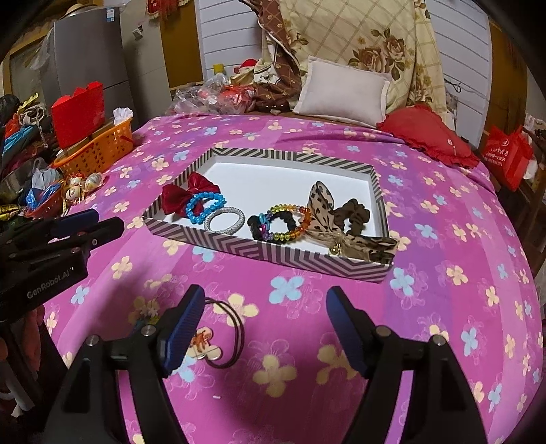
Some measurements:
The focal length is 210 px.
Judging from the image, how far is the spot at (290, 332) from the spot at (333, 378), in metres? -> About 0.064 m.
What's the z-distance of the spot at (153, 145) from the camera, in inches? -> Roughly 22.9 in from the viewpoint.
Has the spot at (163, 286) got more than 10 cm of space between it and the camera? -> Yes.
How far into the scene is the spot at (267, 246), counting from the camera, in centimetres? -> Roughly 21.9 cm.
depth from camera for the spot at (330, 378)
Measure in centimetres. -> About 14.8 cm from the camera.
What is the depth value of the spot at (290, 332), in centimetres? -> Close to 18.5 cm.
